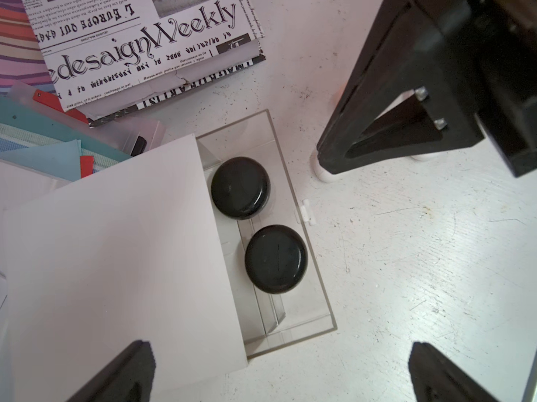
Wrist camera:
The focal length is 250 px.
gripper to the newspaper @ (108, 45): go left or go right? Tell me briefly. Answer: Relative to the end effector, the newspaper @ (108, 45) falls on the left.
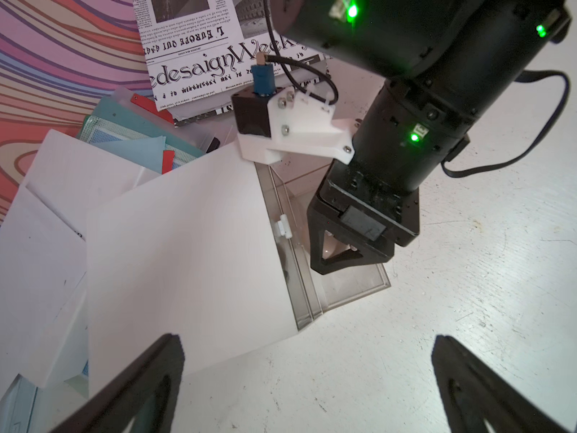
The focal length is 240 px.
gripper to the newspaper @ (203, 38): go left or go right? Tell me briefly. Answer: Relative to the end effector, the newspaper @ (203, 38) falls on the left.
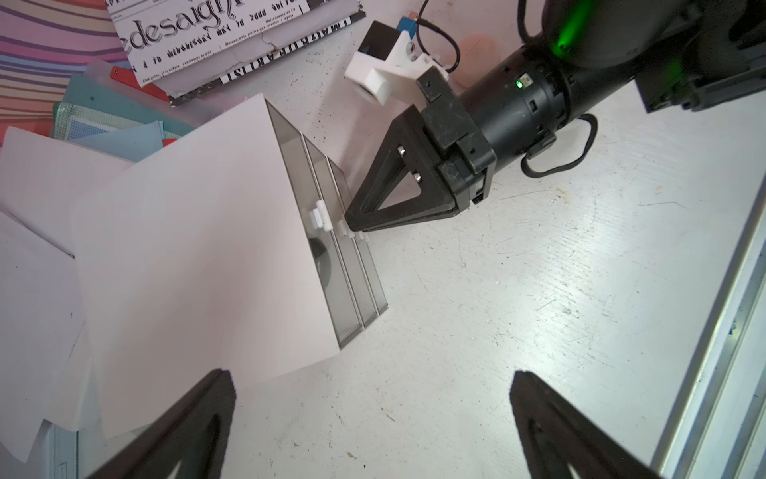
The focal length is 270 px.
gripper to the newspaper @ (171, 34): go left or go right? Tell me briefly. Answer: Relative to the end effector, the newspaper @ (171, 34) falls on the left.
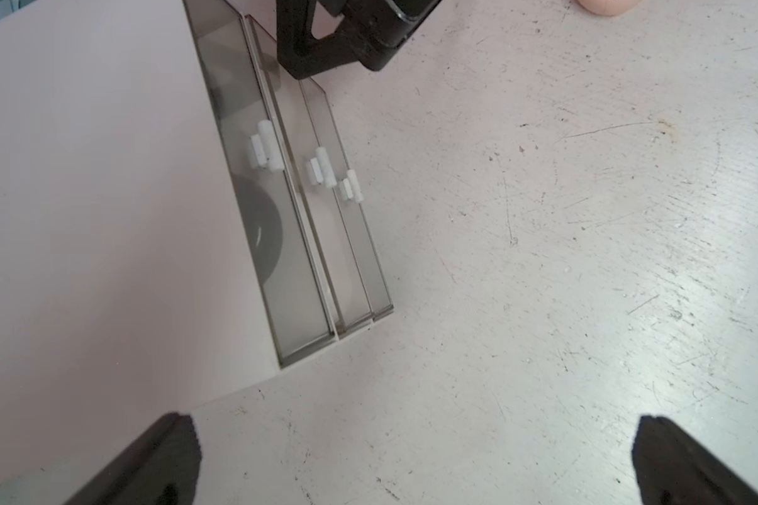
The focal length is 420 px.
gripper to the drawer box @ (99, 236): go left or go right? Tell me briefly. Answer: Relative to the end effector, the drawer box @ (99, 236) falls on the left.
